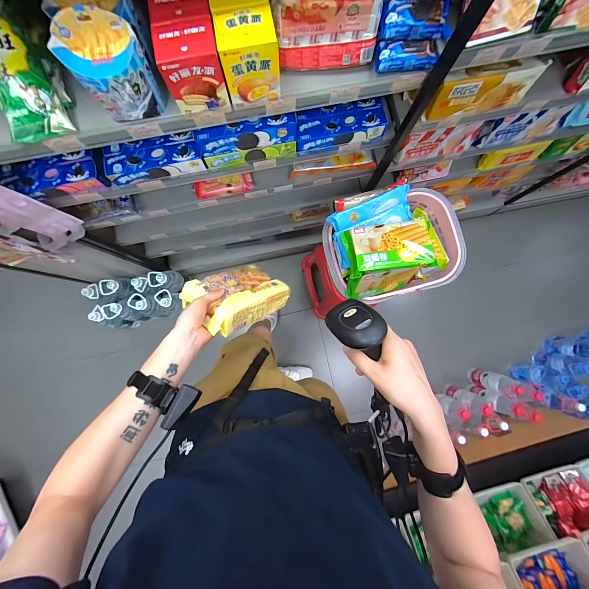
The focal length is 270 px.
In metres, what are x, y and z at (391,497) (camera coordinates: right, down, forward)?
(0.162, 0.341, 0.462)

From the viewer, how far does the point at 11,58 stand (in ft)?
1.38

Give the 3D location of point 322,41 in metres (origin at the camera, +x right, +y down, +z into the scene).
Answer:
(0.047, -0.421, 0.457)

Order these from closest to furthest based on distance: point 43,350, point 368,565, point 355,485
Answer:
point 368,565 < point 355,485 < point 43,350

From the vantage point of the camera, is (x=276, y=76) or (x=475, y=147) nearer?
(x=276, y=76)

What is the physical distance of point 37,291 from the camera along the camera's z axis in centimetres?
161.1

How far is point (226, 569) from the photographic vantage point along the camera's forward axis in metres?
0.19

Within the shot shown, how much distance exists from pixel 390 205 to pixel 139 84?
0.60 m

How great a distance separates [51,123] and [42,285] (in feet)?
5.25

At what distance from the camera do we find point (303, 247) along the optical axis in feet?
4.76

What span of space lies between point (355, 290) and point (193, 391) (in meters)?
0.48

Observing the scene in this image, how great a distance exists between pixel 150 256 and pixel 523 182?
1733 millimetres

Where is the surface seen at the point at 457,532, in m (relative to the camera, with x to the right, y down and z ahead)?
(0.210, 0.306, 0.354)

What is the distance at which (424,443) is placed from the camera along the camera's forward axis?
35.1 cm

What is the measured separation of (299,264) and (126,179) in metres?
0.97

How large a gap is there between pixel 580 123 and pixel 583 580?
1346 millimetres

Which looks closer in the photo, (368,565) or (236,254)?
(368,565)

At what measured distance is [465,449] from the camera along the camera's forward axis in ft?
4.05

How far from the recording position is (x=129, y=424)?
0.40m

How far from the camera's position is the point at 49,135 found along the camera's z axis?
474 mm

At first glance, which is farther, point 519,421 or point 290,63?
point 519,421

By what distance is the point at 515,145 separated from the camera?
84.4cm

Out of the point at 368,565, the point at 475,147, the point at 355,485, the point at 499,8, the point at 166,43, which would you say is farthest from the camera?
the point at 475,147
